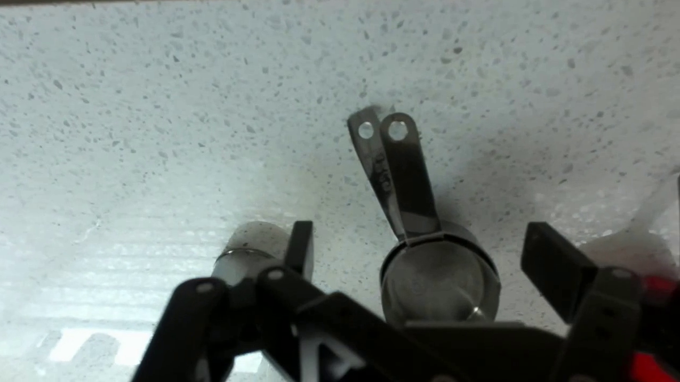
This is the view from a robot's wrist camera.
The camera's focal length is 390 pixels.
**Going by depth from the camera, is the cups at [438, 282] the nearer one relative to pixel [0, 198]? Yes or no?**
Yes.

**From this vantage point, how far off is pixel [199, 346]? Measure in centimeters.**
It's about 8.6 centimeters away.

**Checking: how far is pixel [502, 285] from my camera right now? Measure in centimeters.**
Looks like 25.4 centimeters.

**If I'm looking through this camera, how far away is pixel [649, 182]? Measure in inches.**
Estimated at 7.9 inches.

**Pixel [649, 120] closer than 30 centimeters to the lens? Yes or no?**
Yes.

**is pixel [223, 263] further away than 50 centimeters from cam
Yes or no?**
No.

